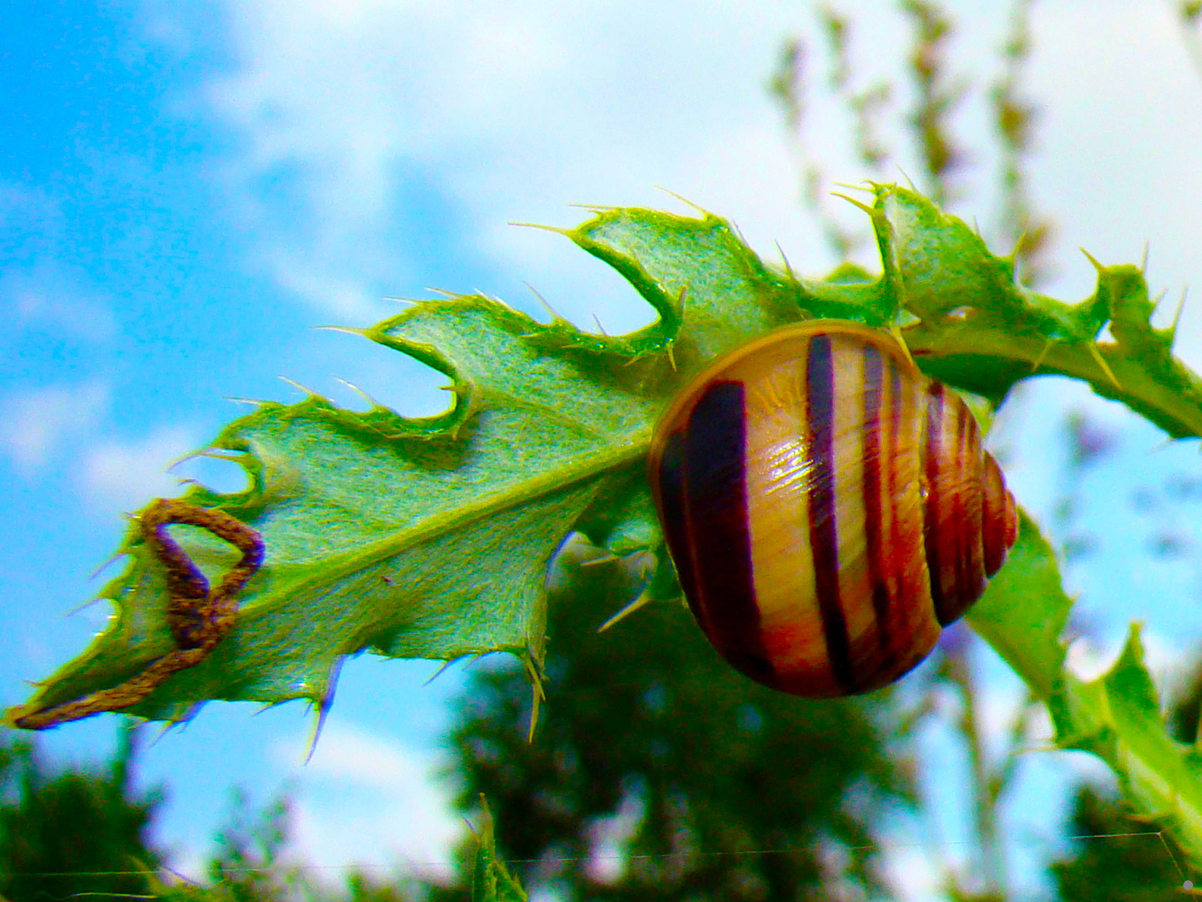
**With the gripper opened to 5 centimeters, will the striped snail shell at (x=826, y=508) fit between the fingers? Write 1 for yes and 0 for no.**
1

